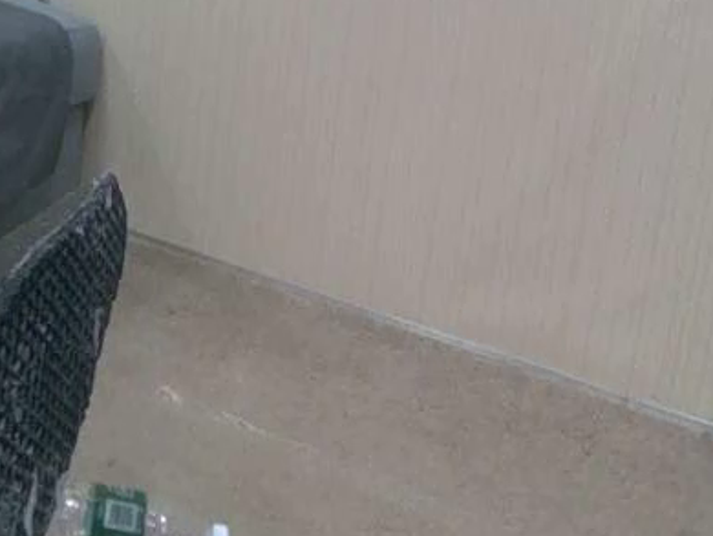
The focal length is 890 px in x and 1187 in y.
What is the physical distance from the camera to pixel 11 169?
4.268 feet

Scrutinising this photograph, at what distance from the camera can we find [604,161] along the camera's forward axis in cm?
126.9

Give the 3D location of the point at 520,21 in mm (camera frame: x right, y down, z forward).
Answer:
(236, -268, 1258)

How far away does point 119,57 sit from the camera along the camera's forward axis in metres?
1.49

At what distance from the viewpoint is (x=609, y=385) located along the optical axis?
4.441 feet

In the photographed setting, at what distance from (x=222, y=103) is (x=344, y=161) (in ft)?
0.71

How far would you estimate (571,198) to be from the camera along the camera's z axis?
130.0 centimetres

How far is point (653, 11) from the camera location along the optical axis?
1191 mm

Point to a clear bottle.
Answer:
(132,531)

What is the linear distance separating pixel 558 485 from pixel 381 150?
482mm

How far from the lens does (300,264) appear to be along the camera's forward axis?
4.853 feet

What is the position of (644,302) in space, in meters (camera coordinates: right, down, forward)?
(0.428, 0.039, 1.301)

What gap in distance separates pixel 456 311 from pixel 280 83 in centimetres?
38.9

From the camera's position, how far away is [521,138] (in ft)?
4.27

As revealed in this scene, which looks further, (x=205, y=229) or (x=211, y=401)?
(x=205, y=229)

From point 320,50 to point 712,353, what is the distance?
2.236 feet
